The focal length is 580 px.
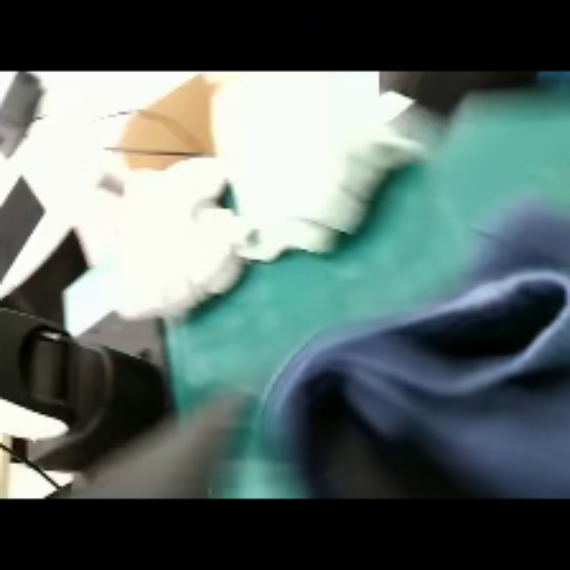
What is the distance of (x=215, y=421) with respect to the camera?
14.2cm

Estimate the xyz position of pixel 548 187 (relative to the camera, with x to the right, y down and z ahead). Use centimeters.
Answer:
(20.9, -9.0, 40.8)

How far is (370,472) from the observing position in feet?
0.374

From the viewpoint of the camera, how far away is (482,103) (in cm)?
46.9

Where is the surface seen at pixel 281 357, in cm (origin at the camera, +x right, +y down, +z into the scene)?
(3.0, 3.7, 52.1)

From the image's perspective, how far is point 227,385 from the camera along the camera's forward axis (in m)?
0.554

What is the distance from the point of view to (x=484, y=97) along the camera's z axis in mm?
469

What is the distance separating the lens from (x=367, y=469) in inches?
4.55

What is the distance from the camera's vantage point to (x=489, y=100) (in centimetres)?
46.5

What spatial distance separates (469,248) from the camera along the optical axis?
43.4 cm

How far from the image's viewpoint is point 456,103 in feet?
1.586

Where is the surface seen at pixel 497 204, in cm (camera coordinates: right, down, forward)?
(18.4, -8.2, 42.9)
